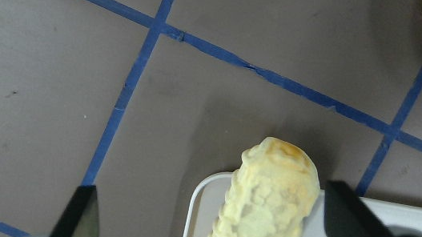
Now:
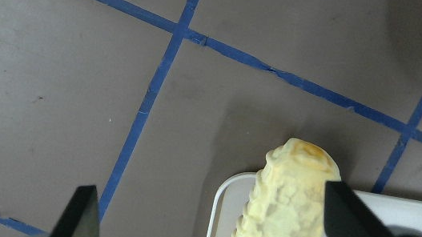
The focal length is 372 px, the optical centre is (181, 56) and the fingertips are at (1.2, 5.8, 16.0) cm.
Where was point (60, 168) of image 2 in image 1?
[34, 165]
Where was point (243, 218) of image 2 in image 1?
[219, 220]
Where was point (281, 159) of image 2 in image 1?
[256, 158]
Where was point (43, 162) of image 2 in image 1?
[17, 158]
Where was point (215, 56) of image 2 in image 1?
[193, 52]
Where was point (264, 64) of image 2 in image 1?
[243, 61]
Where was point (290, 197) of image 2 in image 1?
[265, 197]
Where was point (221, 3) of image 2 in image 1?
out of view
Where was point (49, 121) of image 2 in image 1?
[23, 116]
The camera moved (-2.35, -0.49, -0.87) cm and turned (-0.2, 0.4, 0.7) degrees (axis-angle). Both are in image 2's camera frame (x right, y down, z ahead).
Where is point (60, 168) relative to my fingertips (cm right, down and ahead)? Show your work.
Same point in image 1: (34, 165)
Lens distortion: small
With the camera's turn undone = (34, 165) rotated by (0.2, -0.4, -0.7) degrees = (32, 166)
Shift in x = 32 - 60 = -28 px
Pixels from centre = 32 - 181 = -149 px
Depth = (focal length × move right - pixels from centre × move ahead) / shift = (372 × (-2.35) - (-149) × (-0.87)) / (-28) = (-874.2 - 129.63) / (-28) = -1003.83 / (-28) = 35.9 cm
Right of the camera = (x - centre x) × depth / focal length = (60 - 181) × 35.9 / 372 = -11.7 cm
Down from the camera = (y - centre y) × depth / focal length = (168 - 56) × 35.9 / 372 = 10.8 cm
Offset = (right, down, depth) - fingertips = (-11.7, 10.8, 35.9) - (1.2, 5.8, 16.0) = (-12.9, 5.0, 19.9) cm
If I closed now, would that point be between the fingertips? no
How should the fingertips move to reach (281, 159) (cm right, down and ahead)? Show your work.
Same point in image 1: (256, 158)
Lens distortion: small
With the camera's turn undone = (256, 158) rotated by (0.2, -0.4, -0.7) degrees = (254, 156)
Shift in x = 254 - 281 = -27 px
Pixels from centre = 254 - 181 = 73 px
Depth = (focal length × move right - pixels from centre × move ahead) / shift = (372 × (-2.35) - 73 × (-0.87)) / (-27) = (-874.2 - (-63.51)) / (-27) = -810.69 / (-27) = 30.0 cm
Right of the camera = (x - centre x) × depth / focal length = (281 - 181) × 30.0 / 372 = 8.1 cm
Down from the camera = (y - centre y) × depth / focal length = (159 - 56) × 30.0 / 372 = 8.3 cm
Offset = (right, down, depth) - fingertips = (8.1, 8.3, 30.0) - (1.2, 5.8, 16.0) = (6.9, 2.5, 14.0) cm
If I closed now, would that point be between the fingertips? no
